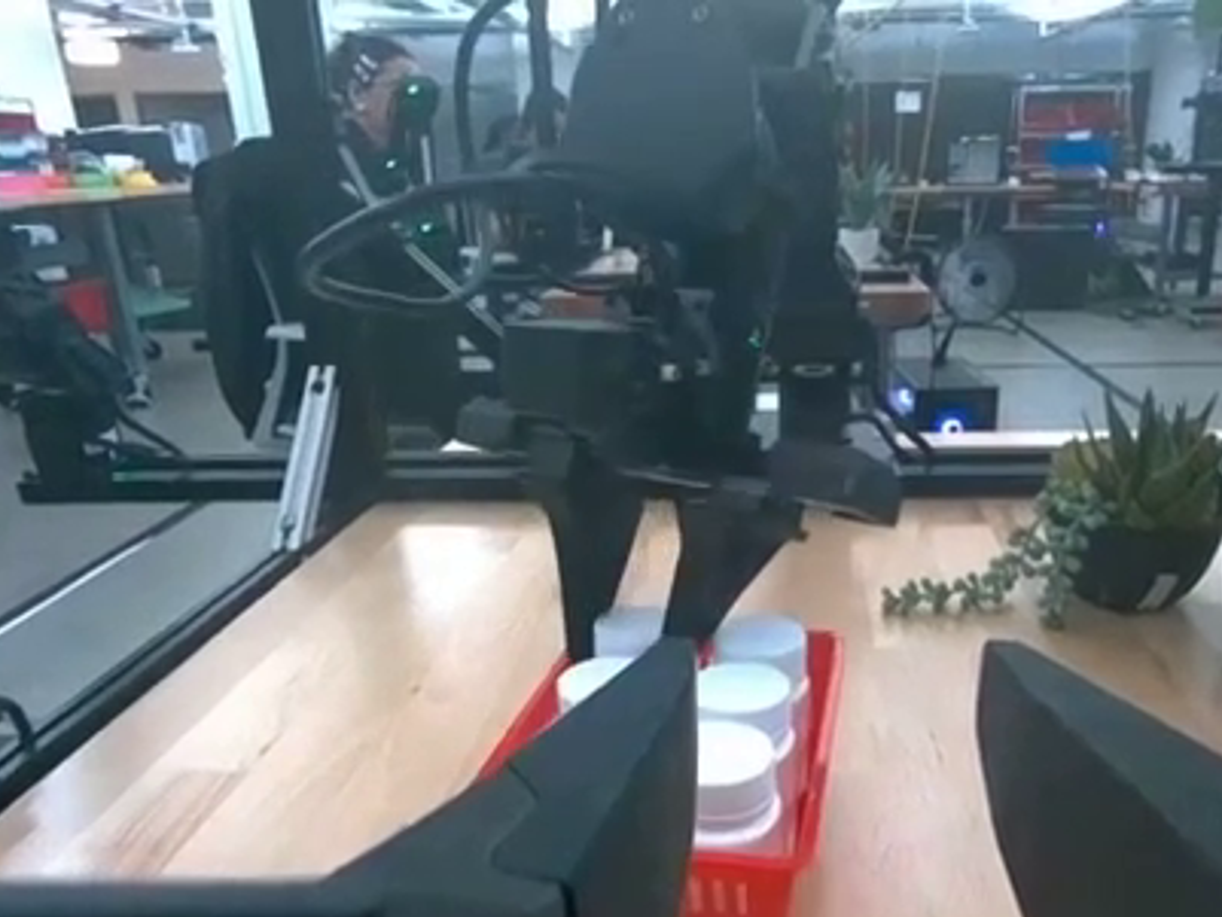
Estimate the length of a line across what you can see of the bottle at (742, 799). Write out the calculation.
Actual size ≈ 3.8 cm
Edges: (742, 726), (742, 851)
Apparent size = 851 − 726 = 125 px
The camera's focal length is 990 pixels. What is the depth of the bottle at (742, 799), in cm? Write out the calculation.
Distance from the camera = focal length × actual size ÷ apparent size = 990 × 3.8 ÷ 125 = 30.1 cm
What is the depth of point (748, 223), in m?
0.34
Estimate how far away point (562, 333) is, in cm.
32.3
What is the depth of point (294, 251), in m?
0.72
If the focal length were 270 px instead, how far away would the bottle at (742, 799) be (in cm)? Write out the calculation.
Distance from the camera = focal length × actual size ÷ apparent size = 270 × 3.8 ÷ 125 = 8.2 cm
